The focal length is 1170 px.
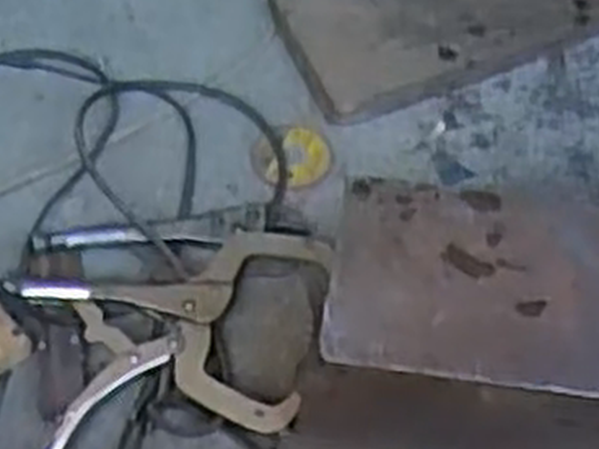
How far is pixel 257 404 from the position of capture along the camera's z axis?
84.4 cm

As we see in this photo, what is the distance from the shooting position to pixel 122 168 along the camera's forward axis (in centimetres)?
98.9

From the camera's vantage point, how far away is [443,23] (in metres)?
1.057

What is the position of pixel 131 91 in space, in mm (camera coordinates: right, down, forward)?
(-150, -119, 1043)

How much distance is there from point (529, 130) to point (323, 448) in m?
0.368

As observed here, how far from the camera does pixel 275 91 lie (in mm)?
1046

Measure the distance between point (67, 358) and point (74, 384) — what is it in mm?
21

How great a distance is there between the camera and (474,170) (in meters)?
1.011

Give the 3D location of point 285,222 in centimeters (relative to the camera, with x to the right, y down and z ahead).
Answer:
(-1.1, -0.3, 95.3)

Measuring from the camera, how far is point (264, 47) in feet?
3.533

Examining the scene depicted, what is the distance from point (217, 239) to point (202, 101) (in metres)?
0.163

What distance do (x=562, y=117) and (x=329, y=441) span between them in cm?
39.8

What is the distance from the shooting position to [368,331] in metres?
0.626

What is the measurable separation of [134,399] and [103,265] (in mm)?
124

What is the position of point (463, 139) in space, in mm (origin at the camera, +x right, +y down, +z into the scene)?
(145, -76, 1029)

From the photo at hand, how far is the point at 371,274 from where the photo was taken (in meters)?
0.639

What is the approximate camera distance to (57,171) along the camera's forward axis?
3.283 ft
